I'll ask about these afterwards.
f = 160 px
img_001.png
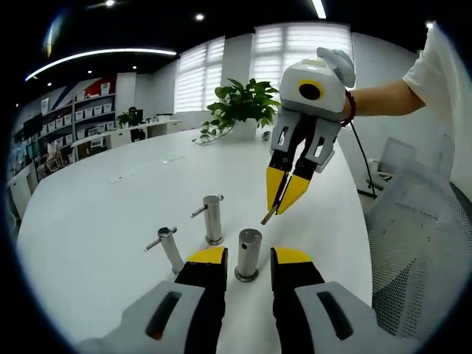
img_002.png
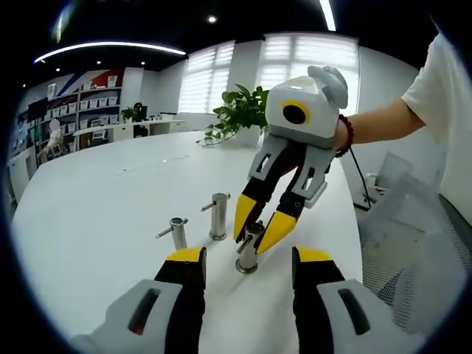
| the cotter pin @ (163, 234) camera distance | 0.126 metres |
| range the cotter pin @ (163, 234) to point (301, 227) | 0.222 metres |
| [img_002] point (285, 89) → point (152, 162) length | 0.481 metres |
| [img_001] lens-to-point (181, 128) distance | 3.154 metres |
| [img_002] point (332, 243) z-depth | 0.223 metres |
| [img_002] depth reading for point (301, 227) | 0.258 metres |
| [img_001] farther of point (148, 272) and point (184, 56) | point (184, 56) |
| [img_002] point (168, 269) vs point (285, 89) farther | point (285, 89) |
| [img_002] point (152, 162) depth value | 0.452 metres |
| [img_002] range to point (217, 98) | 3.056 metres |
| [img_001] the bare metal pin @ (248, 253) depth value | 0.127 metres |
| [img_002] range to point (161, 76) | 4.017 metres |
